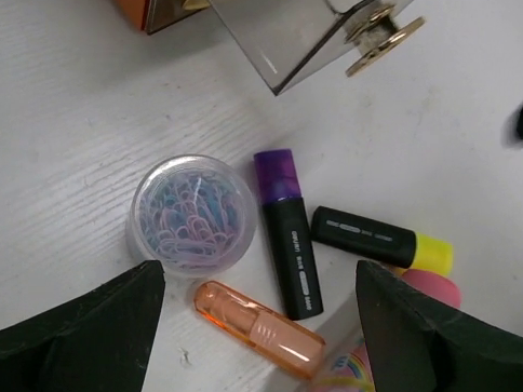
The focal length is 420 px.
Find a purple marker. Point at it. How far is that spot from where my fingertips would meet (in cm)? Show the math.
Where the fingertips would meet: pixel (256, 269), depth ≈ 14.9 cm
Purple marker: pixel (281, 192), depth ≈ 25.8 cm
Forward = object depth − fingertip depth = 25.8 − 14.9 = 10.9 cm
Right of the fingertips ≈ 1.1 cm
Down from the fingertips ≈ -3.5 cm
Straight-line distance = √(forward² + right² + down²) = √(10.9² + 1.1² + (-3.5)²) = 11.5 cm
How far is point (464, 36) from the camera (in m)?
0.37
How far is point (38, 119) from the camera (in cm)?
22.9
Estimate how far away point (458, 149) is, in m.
0.34
